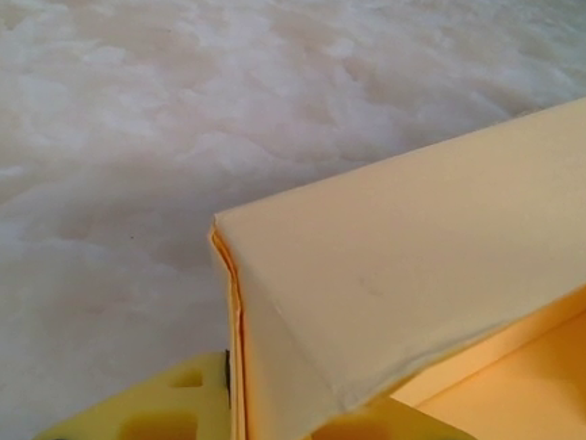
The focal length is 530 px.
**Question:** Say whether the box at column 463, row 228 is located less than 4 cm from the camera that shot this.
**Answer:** No.

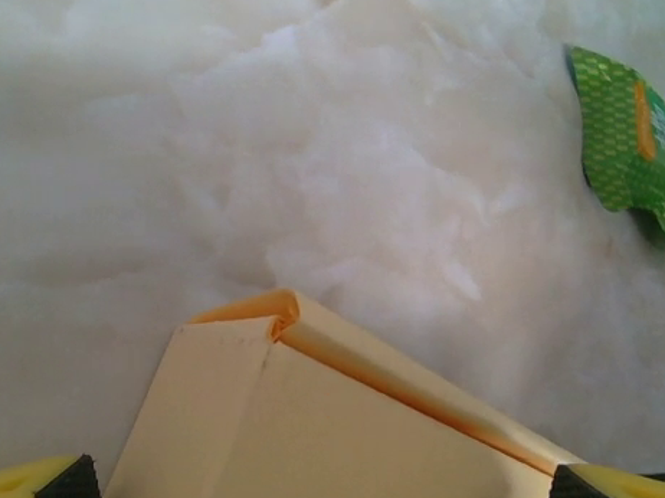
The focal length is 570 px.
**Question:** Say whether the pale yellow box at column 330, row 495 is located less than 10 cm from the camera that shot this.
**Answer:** Yes.

